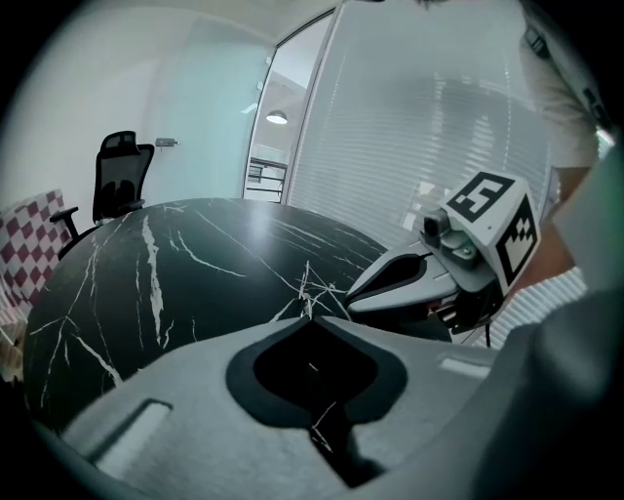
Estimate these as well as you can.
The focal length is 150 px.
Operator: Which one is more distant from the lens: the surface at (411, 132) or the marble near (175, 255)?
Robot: surface at (411, 132)
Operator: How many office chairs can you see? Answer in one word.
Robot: One
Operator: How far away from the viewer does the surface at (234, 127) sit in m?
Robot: 1.128
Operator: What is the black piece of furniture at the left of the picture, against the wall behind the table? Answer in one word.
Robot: Chair
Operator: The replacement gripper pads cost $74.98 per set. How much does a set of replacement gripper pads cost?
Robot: $74.98 per set
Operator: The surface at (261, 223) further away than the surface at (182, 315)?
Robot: yes
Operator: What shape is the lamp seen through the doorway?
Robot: The lamp is shaped like a dome.
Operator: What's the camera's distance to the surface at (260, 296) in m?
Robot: 0.176
